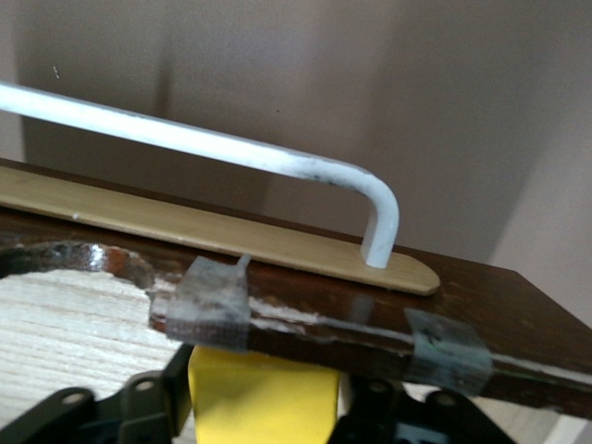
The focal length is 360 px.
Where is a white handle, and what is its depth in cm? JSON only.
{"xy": [23, 101], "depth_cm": 10.5}
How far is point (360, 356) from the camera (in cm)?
8.7
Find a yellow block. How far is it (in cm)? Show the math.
Position in the image: (255, 398)
Edges: (191, 394), (336, 405)
Apparent size = sqrt((336 - 191)^2 + (405 - 394)^2) = 145 px
True size: about 4.7 cm
Depth = focal length * true size / apparent size = 360 * 4.7 / 145 = 11.7 cm
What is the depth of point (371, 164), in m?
0.26
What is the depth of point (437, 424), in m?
0.10
